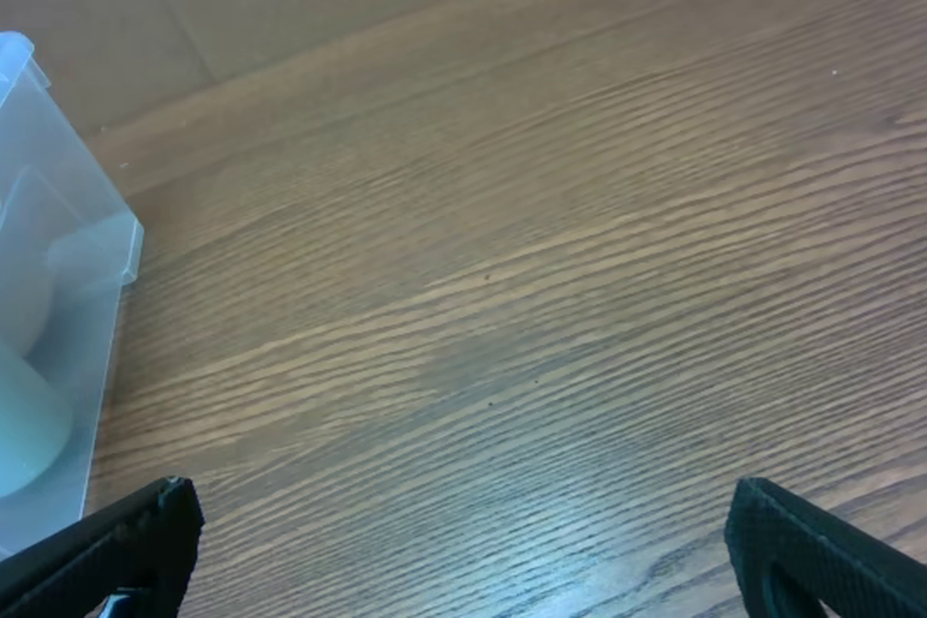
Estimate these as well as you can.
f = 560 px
How deep is the container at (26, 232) relative to the fingertips, in the gripper's pointing direction? Use cm. Digits only.
19.7
Work out how far left or right the container is from the claw. Use cm. Digits only. Positive means right.
-21.9
